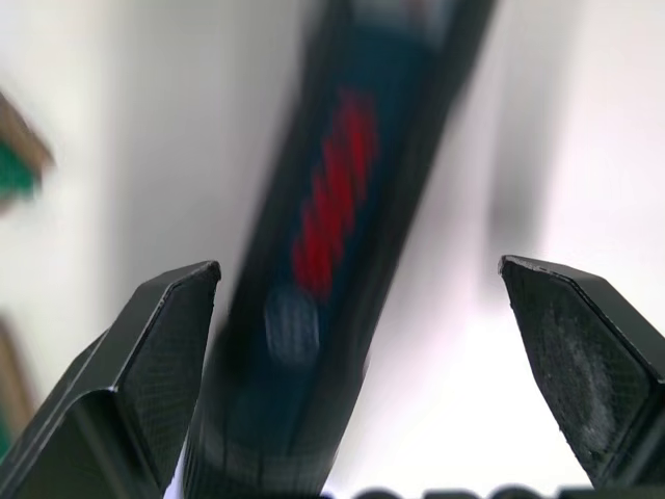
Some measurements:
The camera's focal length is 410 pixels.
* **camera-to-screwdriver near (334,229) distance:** 0.082 m.
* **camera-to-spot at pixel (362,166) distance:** 0.082 m.
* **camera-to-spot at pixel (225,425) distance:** 0.089 m.
